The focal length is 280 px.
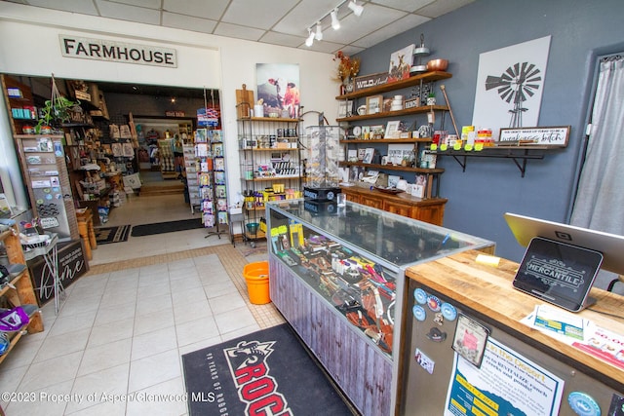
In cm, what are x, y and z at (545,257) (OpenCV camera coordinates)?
(91, 19, 110)

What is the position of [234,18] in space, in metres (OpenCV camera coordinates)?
(-1.04, -2.55, 3.81)

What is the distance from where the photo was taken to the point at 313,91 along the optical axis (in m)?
5.30

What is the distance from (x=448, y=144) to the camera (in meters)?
3.47

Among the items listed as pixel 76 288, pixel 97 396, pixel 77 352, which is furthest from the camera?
pixel 76 288

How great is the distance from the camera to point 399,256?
4.79 feet

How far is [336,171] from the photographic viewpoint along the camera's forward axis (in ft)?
9.37

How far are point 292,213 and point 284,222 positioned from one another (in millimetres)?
274

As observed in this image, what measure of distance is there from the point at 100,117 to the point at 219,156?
6.17m

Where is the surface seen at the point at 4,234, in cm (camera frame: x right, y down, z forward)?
(-246, 21, 226)

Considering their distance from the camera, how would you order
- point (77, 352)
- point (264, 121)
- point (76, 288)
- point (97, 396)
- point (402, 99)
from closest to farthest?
point (97, 396), point (77, 352), point (76, 288), point (402, 99), point (264, 121)

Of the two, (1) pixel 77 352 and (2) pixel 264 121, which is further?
(2) pixel 264 121

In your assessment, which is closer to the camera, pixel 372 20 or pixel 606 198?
pixel 606 198

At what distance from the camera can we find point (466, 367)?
3.66ft

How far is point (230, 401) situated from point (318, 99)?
489 centimetres

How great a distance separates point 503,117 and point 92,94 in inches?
344

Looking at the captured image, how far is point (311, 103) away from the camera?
5324 millimetres

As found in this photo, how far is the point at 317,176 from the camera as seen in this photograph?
112 inches

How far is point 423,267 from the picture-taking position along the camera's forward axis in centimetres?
131

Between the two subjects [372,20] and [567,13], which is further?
[372,20]

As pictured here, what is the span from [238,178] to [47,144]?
2.47 meters

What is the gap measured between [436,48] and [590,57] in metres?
1.72

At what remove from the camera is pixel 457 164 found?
363cm
